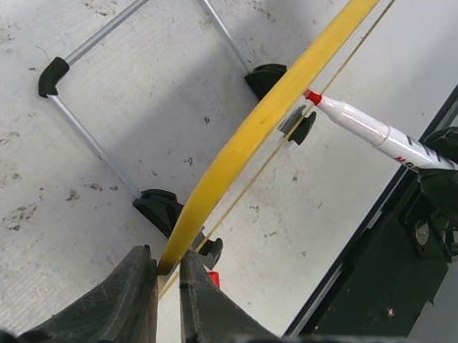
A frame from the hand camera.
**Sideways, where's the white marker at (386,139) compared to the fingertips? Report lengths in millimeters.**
82 mm to the right.

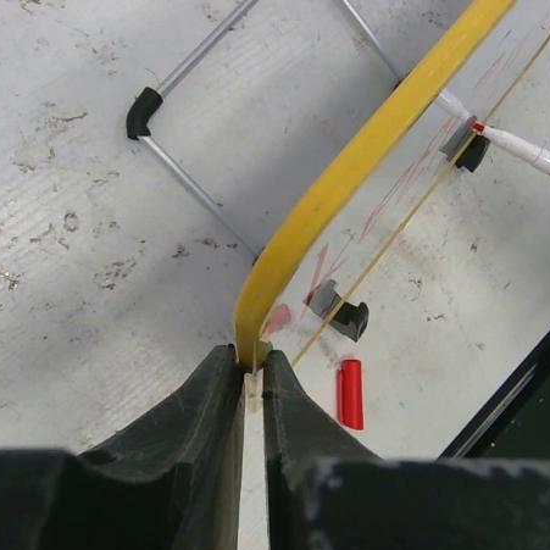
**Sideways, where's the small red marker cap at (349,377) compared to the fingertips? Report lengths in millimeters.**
52 mm to the right.

